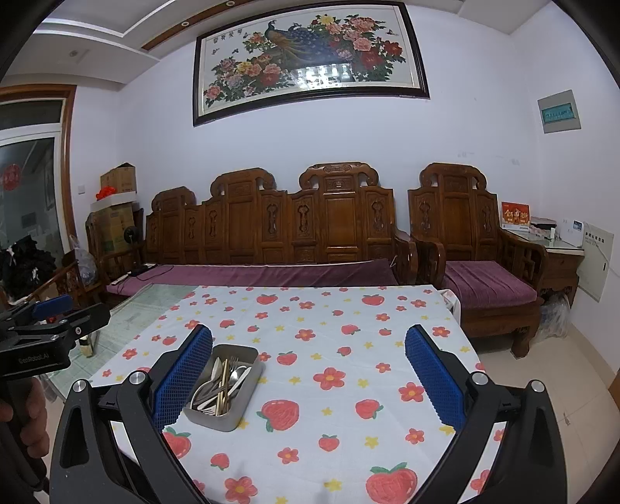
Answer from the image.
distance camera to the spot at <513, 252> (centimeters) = 108.6
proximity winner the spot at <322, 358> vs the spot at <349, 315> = spot at <322, 358>
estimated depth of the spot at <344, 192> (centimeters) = 150.8
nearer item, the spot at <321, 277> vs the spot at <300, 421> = spot at <300, 421>
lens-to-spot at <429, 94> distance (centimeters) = 120.4
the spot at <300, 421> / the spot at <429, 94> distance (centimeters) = 189.8
